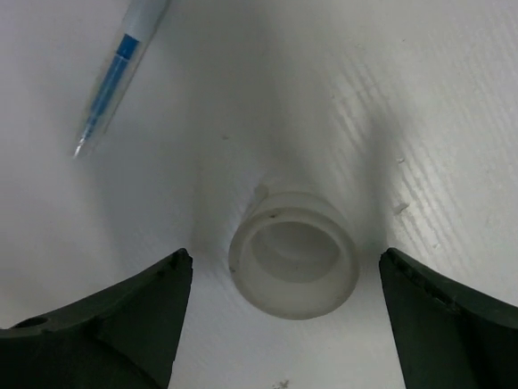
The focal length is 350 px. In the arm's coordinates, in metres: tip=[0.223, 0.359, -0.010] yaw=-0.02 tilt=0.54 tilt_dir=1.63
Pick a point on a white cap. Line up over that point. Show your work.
White cap: at (293, 255)
Going straight down, the gripper lands at: (285, 253)
Gap right in the picture ≈ 0.003 m
Gap up in the picture ≈ -0.002 m
Picture right, in the arm's axes = (cos(yaw), sin(yaw)) = (cos(-0.02), sin(-0.02)) = (1.000, -0.020)
Picture up, in the arm's axes = (-sin(yaw), cos(yaw)) = (0.020, 1.000)
Move = gap right × picture right + gap up × picture up = 0.003 × (1.000, -0.020) + (-0.002) × (0.020, 1.000) = (0.003, -0.002) m
New position = tip + move = (0.223, 0.359) + (0.003, -0.002) = (0.226, 0.357) m
Length of the move = √(0.003² + (-0.002)²) = 0.004 m
Lined up before the move (within 0.02 m)? 0.004 < 0.02, so yes
